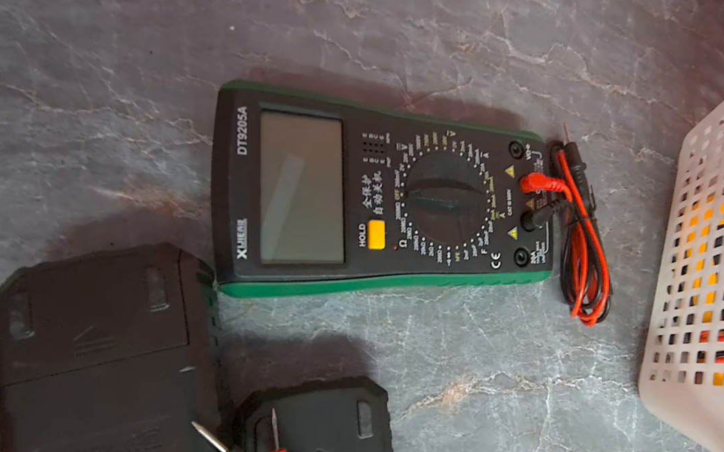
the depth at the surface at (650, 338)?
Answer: 10.2 in
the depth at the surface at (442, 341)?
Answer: 9.5 in
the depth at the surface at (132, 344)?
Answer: 6.8 in
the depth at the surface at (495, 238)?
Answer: 9.0 in
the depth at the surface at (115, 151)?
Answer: 8.9 in
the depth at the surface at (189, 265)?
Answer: 7.2 in
